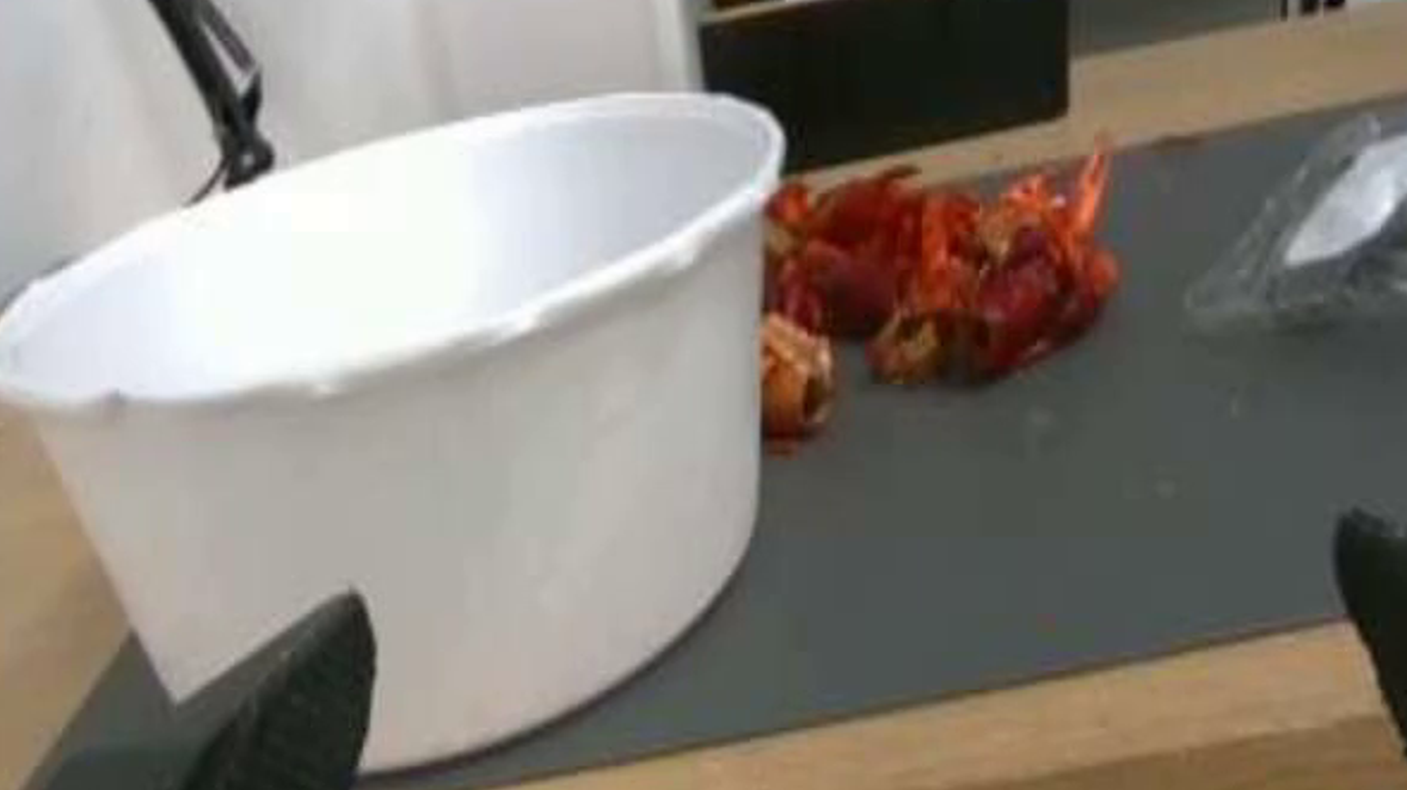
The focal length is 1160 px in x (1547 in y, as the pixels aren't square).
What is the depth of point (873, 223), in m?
0.495
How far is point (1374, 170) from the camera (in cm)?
46.8
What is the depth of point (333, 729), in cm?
11.1
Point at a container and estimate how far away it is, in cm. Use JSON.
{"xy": [435, 375], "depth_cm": 23.8}
